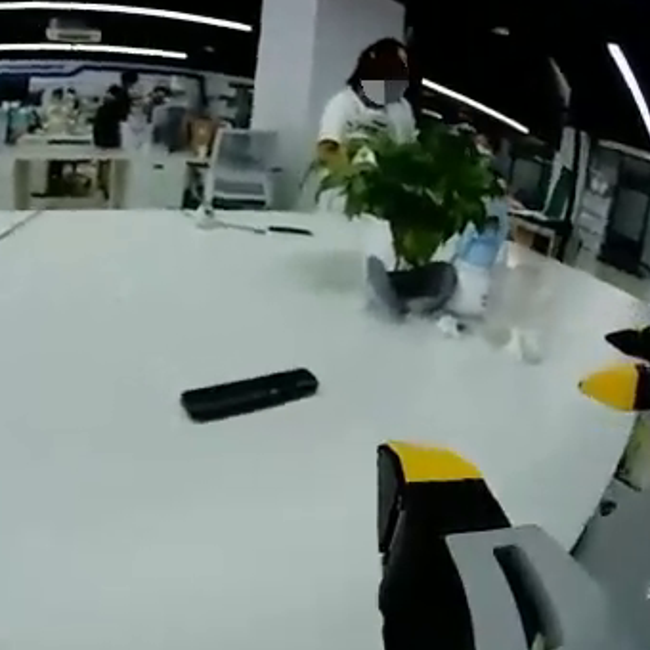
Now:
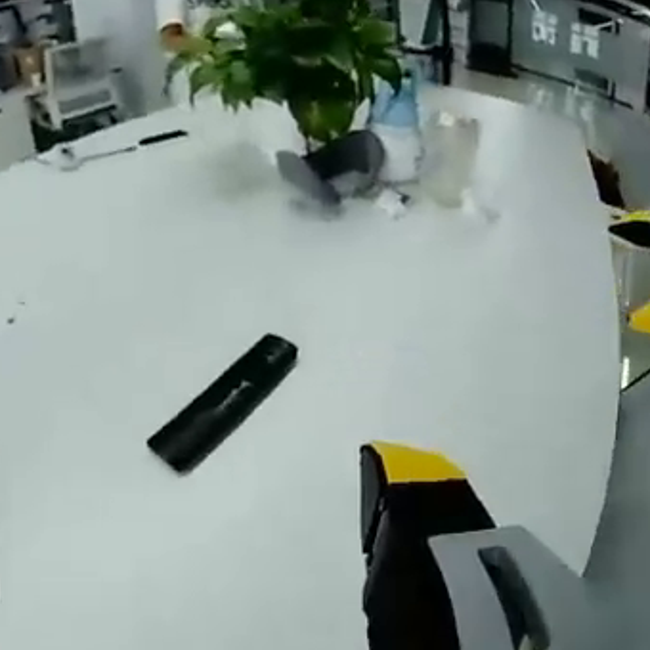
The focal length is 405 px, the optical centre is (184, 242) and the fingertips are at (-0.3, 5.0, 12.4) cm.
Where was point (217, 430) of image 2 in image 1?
[238, 408]
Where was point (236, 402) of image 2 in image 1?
[263, 398]
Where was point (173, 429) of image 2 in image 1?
[205, 394]
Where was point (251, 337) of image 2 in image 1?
[291, 369]
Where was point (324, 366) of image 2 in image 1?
[336, 404]
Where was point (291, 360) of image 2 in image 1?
[311, 390]
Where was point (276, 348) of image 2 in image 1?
[305, 379]
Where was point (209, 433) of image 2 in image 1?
[232, 407]
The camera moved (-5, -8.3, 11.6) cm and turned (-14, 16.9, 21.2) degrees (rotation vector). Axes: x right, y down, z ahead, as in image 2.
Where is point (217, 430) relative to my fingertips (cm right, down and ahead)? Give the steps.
Same point in image 1: (238, 408)
Lens distortion: large, but it mostly cancels out here
Without the rotation = (238, 408) rotated by (14, -16.9, -21.2) degrees = (155, 294)
Disparity in y = 294 - 430 = -136 px
Pixels from centre = 294 - 242 = 52 px
Depth = (focal length * move down - pixels from centre * move ahead) / disparity = (405 * (-8.3) - 52 * 11.6) / (-136) = (-3361.5 - 603.2) / (-136) = -3964.7 / (-136) = 29.2 cm
Right of the camera: about 2.6 cm
Down from the camera: about 14.8 cm
From the fingertips = (right, down, depth) - fingertips = (2.6, 14.8, 29.2) - (-0.3, 5.0, 12.4) = (2.9, 9.8, 16.8) cm
Would closing now pinch that exact spot? no
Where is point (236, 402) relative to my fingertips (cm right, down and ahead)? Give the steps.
Same point in image 1: (263, 398)
Lens distortion: small
Without the rotation = (263, 398) rotated by (14, -16.9, -21.2) degrees = (173, 277)
Disparity in y = 277 - 402 = -125 px
Pixels from centre = 277 - 242 = 35 px
Depth = (focal length * move down - pixels from centre * move ahead) / disparity = (405 * (-8.3) - 35 * 11.6) / (-125) = (-3361.5 - 406) / (-125) = -3767.5 / (-125) = 30.1 cm
Right of the camera: about 4.1 cm
Down from the camera: about 12.7 cm
From the fingertips = (right, down, depth) - fingertips = (4.1, 12.7, 30.1) - (-0.3, 5.0, 12.4) = (4.4, 7.7, 17.7) cm
Would closing now pinch that exact spot? no
